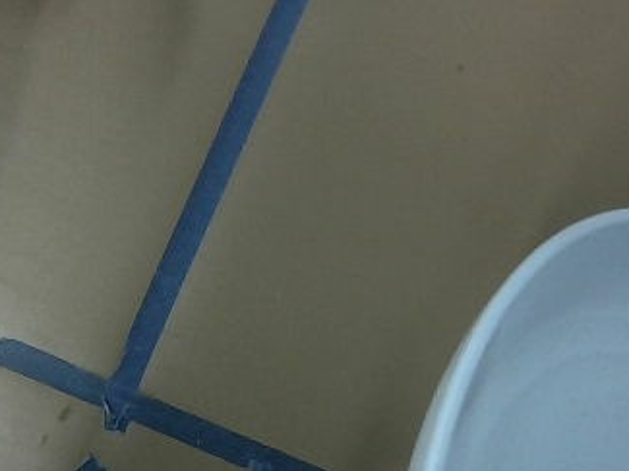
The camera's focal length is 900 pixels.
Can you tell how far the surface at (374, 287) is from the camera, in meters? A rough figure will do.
0.31m
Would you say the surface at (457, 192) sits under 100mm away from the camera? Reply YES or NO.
NO
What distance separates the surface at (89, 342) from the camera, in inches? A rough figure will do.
12in
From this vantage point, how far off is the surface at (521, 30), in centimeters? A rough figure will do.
32cm
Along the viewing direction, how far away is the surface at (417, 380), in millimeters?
308mm
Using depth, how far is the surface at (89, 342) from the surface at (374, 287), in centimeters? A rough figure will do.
10cm
